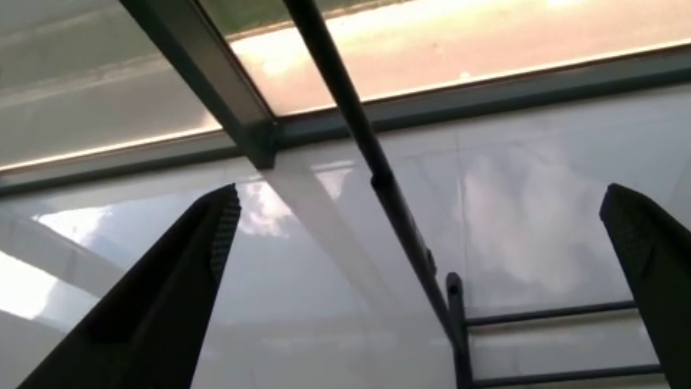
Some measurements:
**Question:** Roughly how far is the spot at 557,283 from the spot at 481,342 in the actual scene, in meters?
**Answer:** Around 0.226 meters.

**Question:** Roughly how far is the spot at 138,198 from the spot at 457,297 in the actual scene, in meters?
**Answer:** Around 1.065 meters.

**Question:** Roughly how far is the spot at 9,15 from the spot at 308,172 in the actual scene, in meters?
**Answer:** Around 0.901 meters.

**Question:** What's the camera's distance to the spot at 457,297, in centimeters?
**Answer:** Close to 109.7 centimeters.

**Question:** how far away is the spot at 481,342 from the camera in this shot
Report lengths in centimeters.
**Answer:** Its depth is about 106.3 centimeters.

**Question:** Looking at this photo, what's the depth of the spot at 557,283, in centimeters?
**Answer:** The spot at 557,283 sits about 106.1 centimeters away.

